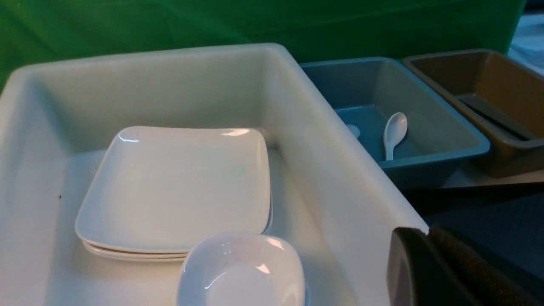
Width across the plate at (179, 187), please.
My estimate is 24cm.

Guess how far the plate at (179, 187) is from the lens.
I'd estimate 55cm.

